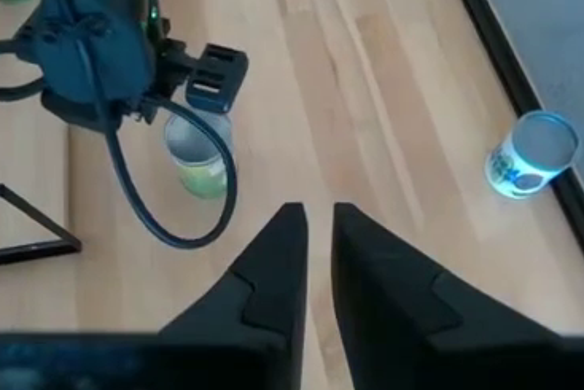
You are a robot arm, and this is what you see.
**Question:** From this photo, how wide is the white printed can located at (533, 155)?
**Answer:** About 6 centimetres across.

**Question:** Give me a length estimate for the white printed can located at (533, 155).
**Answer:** Around 10 centimetres, longest side.

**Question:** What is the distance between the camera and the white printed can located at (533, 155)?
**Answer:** Somewhere near 50 centimetres.

